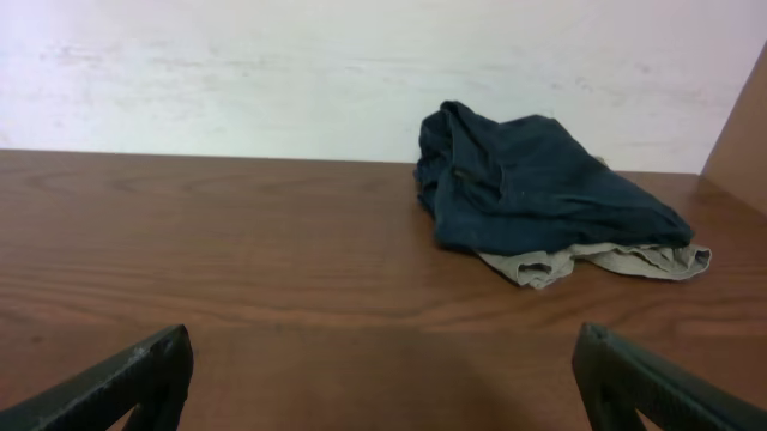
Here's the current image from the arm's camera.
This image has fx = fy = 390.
The left/right displacement of the black garment near (x=520, y=196) relative to the tool tip is 14 centimeters right.
